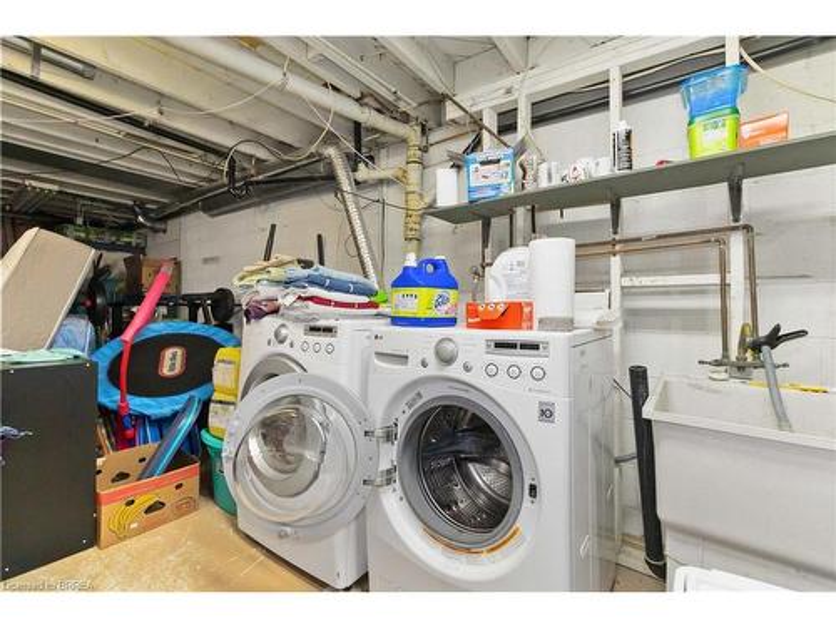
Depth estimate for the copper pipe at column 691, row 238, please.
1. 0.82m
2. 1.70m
2

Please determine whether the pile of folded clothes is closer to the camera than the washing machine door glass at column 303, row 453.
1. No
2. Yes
1

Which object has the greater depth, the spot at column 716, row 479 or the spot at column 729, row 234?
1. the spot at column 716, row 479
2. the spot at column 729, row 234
2

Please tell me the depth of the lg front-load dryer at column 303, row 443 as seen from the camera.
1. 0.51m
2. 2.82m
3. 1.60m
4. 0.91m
3

